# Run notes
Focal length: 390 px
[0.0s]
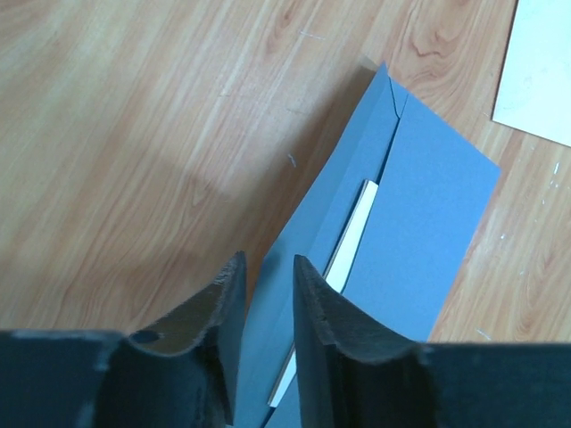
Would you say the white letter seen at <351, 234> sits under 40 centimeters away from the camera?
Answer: yes
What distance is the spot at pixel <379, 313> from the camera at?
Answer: 22.8 centimeters
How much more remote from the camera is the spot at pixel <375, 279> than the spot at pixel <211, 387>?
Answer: 15.6 centimeters
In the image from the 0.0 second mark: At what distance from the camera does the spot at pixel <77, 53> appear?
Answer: 13.8 centimeters
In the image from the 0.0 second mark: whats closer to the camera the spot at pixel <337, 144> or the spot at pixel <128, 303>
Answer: the spot at pixel <128, 303>
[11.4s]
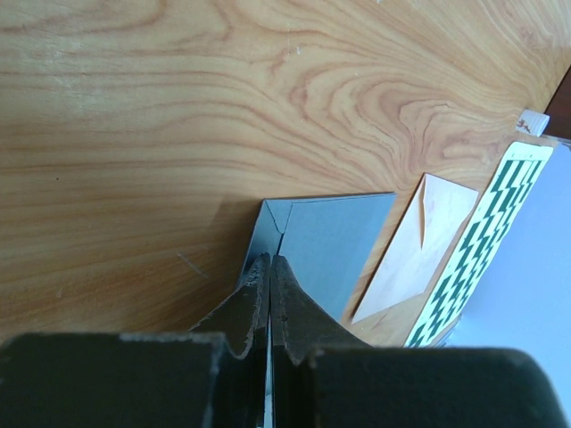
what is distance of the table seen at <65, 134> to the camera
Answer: 7.6 centimeters
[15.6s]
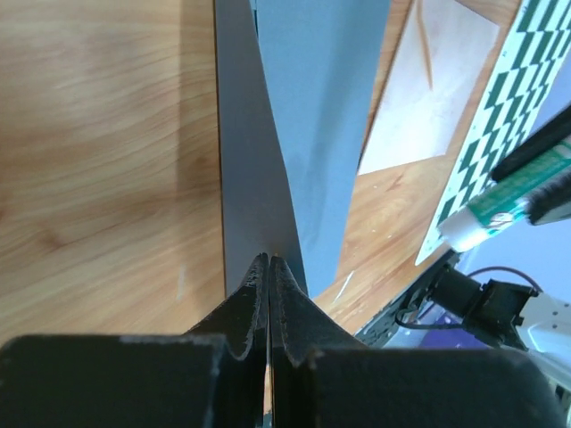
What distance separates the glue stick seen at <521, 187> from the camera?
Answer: 17.1 centimeters
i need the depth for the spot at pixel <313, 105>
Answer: 18.6 centimeters
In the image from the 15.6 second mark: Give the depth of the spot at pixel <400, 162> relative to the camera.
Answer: 30.0 centimeters
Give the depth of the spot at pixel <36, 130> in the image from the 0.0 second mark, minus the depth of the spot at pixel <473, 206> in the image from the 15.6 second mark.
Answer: -4.6 centimeters
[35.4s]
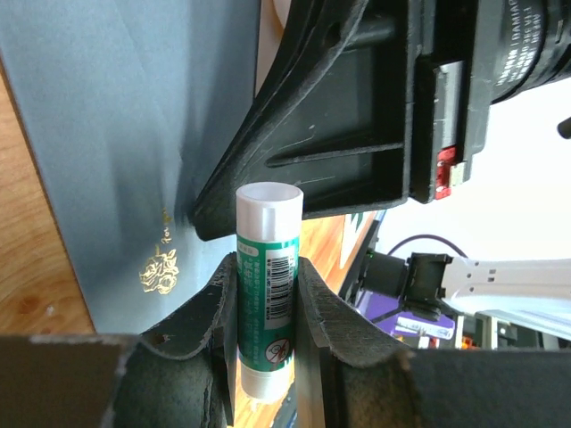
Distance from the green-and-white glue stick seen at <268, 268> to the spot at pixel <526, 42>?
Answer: 12.6 centimeters
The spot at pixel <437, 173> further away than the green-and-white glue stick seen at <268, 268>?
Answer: yes
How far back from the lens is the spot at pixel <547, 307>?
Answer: 42.3 centimeters
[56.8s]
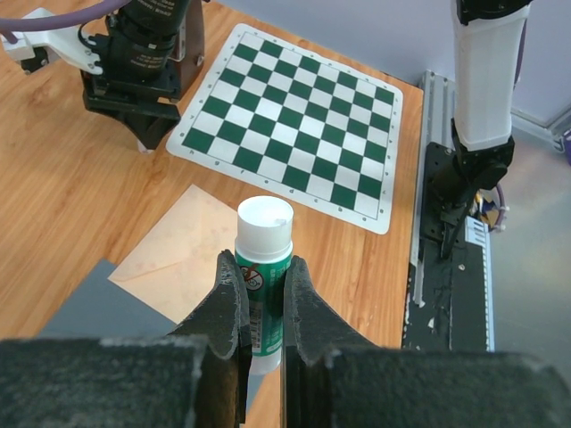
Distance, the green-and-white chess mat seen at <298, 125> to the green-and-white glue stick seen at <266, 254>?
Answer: 52.0 centimeters
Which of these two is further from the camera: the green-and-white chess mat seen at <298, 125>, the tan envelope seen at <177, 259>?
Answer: the green-and-white chess mat
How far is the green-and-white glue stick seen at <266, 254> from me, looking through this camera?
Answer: 12.0 centimeters
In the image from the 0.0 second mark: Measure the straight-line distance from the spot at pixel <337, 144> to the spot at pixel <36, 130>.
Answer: 13.1 centimeters
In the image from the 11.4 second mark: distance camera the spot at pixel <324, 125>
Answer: 14.0 centimeters
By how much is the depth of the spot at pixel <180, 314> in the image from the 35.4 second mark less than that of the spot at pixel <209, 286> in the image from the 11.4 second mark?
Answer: 4.6 centimeters
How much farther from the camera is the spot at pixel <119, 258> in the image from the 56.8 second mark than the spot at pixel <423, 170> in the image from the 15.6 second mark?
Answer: 7.4 centimeters
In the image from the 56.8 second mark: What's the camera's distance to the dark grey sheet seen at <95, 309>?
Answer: 39.4 centimeters
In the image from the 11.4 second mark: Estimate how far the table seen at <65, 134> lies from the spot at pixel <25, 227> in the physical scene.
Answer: 2.2 centimeters
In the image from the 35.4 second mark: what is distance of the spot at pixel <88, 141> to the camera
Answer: 9.7 centimeters
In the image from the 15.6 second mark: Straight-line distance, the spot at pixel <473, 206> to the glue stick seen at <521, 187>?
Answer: 2.1 centimeters
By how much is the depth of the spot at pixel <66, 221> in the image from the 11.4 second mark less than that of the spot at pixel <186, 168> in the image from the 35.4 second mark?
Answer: 5.4 centimeters
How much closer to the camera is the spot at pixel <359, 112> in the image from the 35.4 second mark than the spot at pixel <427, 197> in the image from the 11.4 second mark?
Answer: 11.2 centimeters
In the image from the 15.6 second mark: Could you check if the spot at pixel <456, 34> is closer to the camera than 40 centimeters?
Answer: yes
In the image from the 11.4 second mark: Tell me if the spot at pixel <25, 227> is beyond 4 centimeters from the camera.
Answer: yes
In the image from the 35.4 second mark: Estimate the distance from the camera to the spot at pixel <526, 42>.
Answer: 14.3 centimeters
